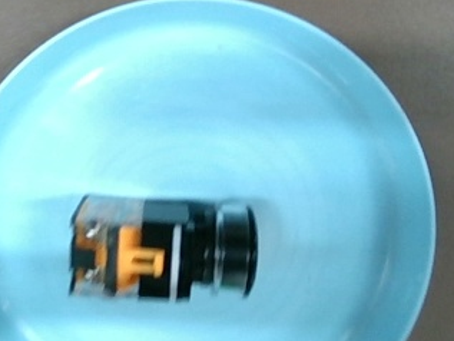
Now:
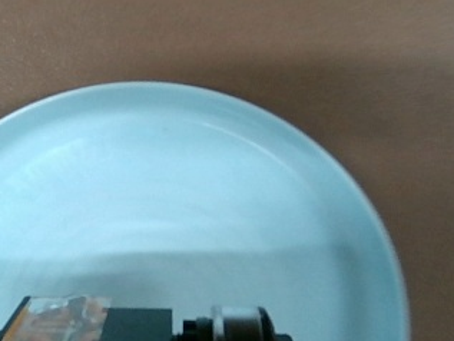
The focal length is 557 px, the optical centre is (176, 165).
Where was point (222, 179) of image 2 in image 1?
[271, 98]
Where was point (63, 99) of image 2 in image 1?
[129, 12]
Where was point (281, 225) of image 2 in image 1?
[324, 144]
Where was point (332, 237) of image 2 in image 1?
[372, 157]
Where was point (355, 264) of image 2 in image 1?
[392, 184]
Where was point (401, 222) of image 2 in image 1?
[438, 150]
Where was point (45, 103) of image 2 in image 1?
[111, 15]
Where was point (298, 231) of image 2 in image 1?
[340, 151]
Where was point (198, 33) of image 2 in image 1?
out of view
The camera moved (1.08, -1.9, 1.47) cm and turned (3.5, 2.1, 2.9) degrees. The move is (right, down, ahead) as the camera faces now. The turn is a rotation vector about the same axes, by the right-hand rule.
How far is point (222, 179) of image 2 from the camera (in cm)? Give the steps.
Match in image 1: (271, 98)
Lens distortion: small
Corrected for the turn = (271, 98) rotated by (-3.5, -2.1, -2.9) degrees = (247, 128)
Shift in y = 128 - 179 = -51 px
Pixels from centre = 128 - 165 = -37 px
Depth = (focal length * move down - pixels from centre * move ahead) / shift = (557 * (-1.9) - (-37) * 1.47) / (-51) = (-1058.3 - (-54.39)) / (-51) = -1003.91 / (-51) = 19.7 cm
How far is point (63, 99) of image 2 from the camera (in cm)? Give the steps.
Match in image 1: (129, 12)
Lens distortion: small
Corrected for the turn = (129, 12) rotated by (-3.5, -2.1, -2.9) degrees = (102, 51)
Shift in y = 51 - 99 = -48 px
Pixels from centre = 51 - 165 = -114 px
Depth = (focal length * move down - pixels from centre * move ahead) / shift = (557 * (-1.9) - (-114) * 1.47) / (-48) = (-1058.3 - (-167.58)) / (-48) = -890.72 / (-48) = 18.6 cm
